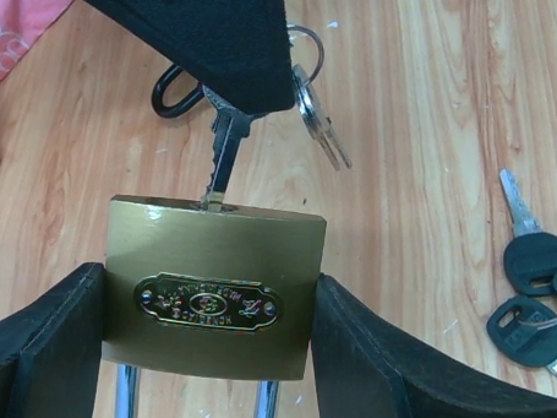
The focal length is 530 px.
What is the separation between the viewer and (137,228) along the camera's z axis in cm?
13.4

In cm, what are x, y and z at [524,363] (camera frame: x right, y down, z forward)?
(10.1, 6.4, 23.2)

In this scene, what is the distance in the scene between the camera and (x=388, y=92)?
31.3 centimetres

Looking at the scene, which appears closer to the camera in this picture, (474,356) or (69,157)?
(474,356)

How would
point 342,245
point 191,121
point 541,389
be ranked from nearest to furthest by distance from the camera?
point 541,389 < point 342,245 < point 191,121

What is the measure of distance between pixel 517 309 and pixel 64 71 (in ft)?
1.293

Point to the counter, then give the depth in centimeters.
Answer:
(443, 63), 30.7 centimeters

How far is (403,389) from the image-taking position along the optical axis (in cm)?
7.5

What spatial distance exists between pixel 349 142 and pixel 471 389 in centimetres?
24.6

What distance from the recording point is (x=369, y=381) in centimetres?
8.9

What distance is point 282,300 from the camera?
0.450ft

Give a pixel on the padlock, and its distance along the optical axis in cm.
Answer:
(213,285), 13.4 cm

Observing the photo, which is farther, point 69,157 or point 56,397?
point 69,157

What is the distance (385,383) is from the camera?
8.1cm

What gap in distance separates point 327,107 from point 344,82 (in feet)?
0.060

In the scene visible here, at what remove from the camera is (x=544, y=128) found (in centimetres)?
27.2

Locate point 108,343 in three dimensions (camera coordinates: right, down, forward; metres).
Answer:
(-0.045, 0.035, 0.134)

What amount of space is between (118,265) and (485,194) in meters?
0.197

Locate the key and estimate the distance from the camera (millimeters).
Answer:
(224, 155), 138 millimeters

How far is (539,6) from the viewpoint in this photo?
29.7 centimetres
